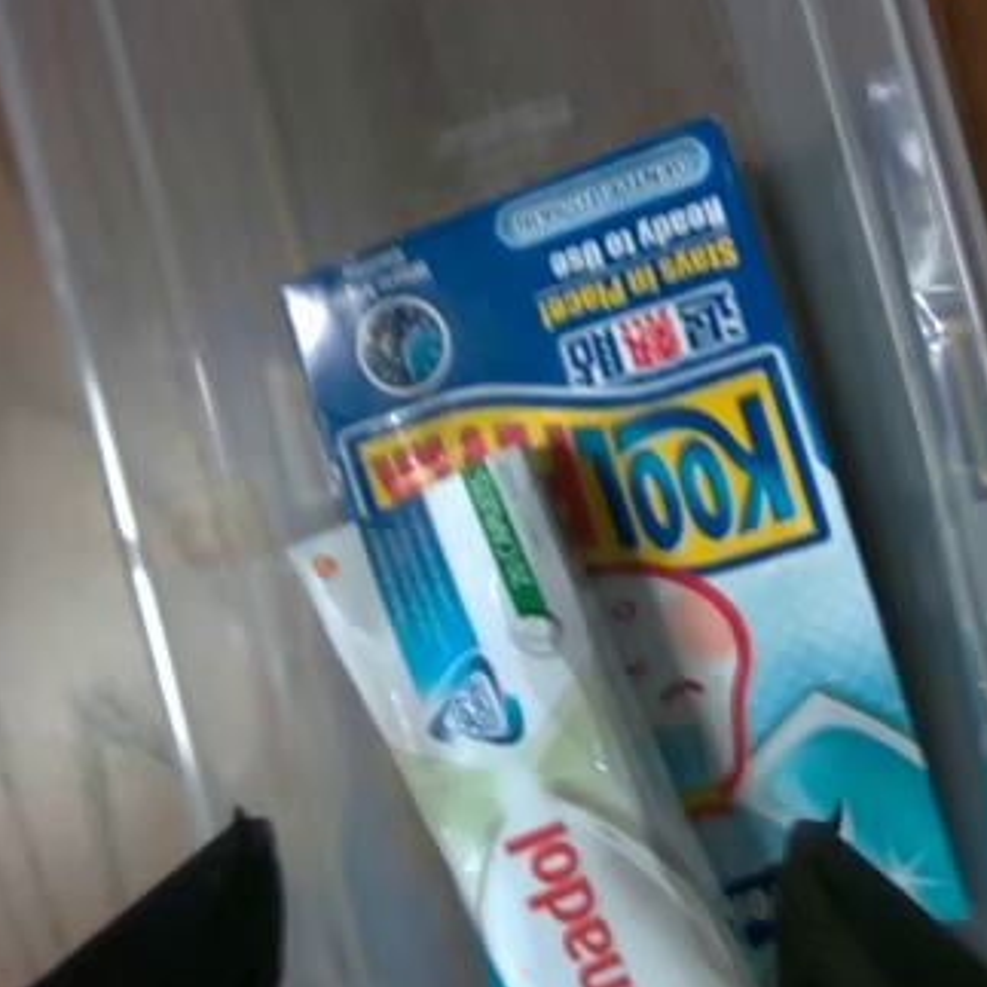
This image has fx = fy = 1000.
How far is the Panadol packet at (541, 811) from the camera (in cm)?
18.7
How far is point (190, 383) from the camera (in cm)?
25.2
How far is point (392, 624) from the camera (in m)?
0.186
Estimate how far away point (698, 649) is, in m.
0.206
